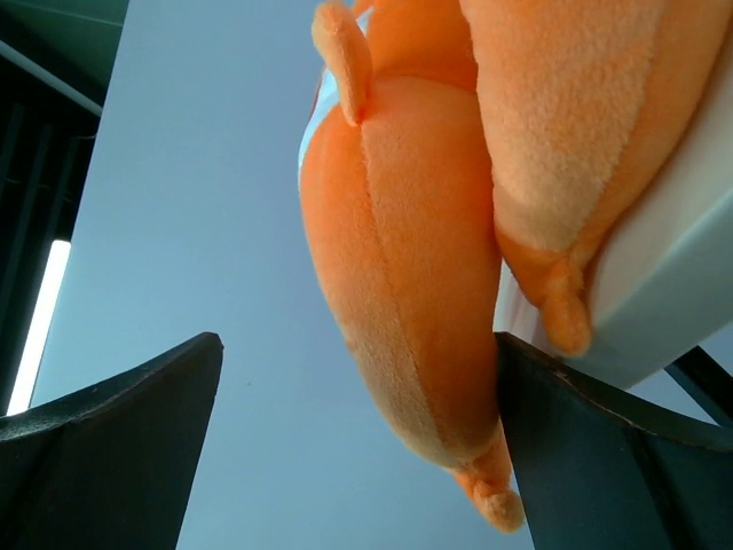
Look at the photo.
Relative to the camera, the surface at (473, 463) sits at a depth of 13.3 centimetres.
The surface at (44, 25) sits 142.3 centimetres from the camera.
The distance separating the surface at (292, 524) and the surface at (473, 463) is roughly 52.0 centimetres.
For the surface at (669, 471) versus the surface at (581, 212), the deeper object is the surface at (581, 212).
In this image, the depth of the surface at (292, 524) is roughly 56.8 centimetres.
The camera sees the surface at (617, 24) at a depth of 6.7 centimetres.
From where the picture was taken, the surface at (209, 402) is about 13.7 centimetres away.
